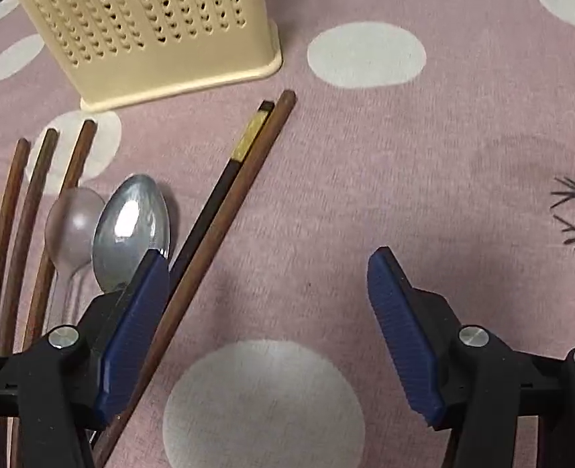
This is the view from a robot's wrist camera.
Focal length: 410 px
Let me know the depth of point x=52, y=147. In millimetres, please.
223 millimetres
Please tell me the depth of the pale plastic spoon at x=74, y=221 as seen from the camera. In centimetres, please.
17.8 centimetres
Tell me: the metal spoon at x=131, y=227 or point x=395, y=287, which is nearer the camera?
point x=395, y=287
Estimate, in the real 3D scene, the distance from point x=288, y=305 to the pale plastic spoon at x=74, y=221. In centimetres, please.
10.7 centimetres
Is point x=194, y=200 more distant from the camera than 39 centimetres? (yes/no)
no
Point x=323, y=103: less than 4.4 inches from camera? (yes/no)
no
